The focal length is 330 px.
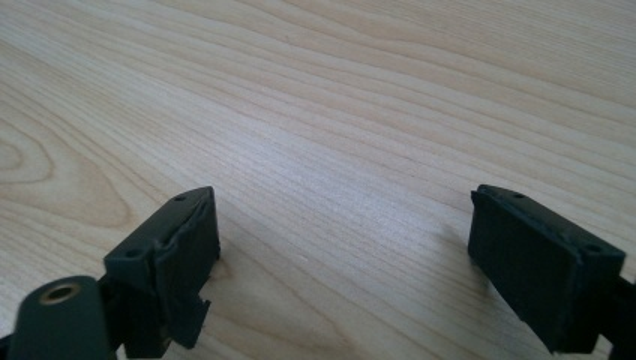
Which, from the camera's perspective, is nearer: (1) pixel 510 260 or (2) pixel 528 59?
(1) pixel 510 260

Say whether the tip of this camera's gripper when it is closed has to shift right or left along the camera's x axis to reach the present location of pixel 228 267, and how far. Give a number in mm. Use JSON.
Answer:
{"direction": "left", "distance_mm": 36}

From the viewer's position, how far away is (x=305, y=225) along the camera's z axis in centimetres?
10.6

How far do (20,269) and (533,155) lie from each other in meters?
0.176

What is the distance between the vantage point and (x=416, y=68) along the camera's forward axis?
14.2cm

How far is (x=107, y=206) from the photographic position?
10.9cm

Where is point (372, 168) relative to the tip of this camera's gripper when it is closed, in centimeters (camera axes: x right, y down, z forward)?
(1.1, -1.0, 0.5)

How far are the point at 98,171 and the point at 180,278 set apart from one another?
7.4 centimetres

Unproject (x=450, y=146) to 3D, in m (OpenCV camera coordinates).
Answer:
(0.050, -0.013, 0.122)

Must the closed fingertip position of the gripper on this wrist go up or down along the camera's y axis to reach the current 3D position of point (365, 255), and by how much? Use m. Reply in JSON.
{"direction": "down", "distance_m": 0.017}

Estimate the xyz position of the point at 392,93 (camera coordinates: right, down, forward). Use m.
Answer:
(0.031, -0.035, 0.135)

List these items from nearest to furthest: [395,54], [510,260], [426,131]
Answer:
[510,260] → [426,131] → [395,54]

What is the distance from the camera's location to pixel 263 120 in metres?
0.127

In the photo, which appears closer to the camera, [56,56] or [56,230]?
[56,230]

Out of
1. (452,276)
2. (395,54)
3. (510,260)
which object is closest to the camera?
(510,260)

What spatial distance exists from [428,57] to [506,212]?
0.311ft

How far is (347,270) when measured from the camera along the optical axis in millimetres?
99

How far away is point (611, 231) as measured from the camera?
107mm

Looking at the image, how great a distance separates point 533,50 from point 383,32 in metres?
0.069

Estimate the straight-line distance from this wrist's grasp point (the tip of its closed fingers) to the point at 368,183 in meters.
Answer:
0.010

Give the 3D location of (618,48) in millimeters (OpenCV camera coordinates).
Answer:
(139, -60, 149)

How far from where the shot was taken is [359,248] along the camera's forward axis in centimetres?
10.3

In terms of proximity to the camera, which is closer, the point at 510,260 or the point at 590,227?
the point at 510,260

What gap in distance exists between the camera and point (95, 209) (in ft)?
0.355

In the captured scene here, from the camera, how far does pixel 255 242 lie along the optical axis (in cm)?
10.3

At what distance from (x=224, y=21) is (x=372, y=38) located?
7.1cm

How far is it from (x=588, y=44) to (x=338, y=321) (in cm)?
16.9
